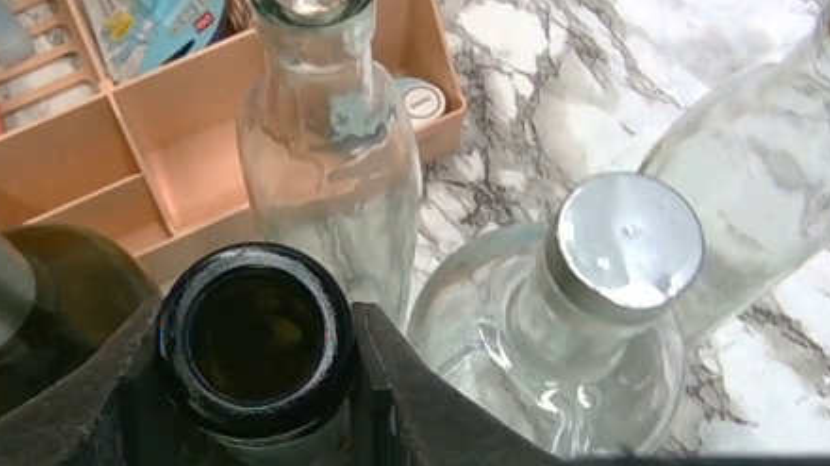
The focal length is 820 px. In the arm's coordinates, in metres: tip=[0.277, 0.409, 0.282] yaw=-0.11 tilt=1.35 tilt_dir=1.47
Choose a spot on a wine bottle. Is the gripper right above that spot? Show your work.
Wine bottle: at (257, 331)
Where the gripper would land: (270, 318)
Gap right in the image ≈ 0.000 m
Gap up in the image ≈ -0.008 m
Image right, in the arm's axes = (cos(yaw), sin(yaw)) = (cos(-0.11), sin(-0.11)) = (0.994, -0.110)
Image up, in the arm's axes = (-sin(yaw), cos(yaw)) = (0.110, 0.994)
Move = gap right × image right + gap up × image up = 0.000 × (0.994, -0.110) + (-0.008) × (0.110, 0.994) = (-0.001, -0.008) m
Target = tip + move = (0.277, 0.409) + (-0.001, -0.008) = (0.276, 0.401) m
Distance to move = √((-0.001)² + (-0.008)²) = 0.008 m
Lined up (within 0.02 m)? 0.008 < 0.02, so yes
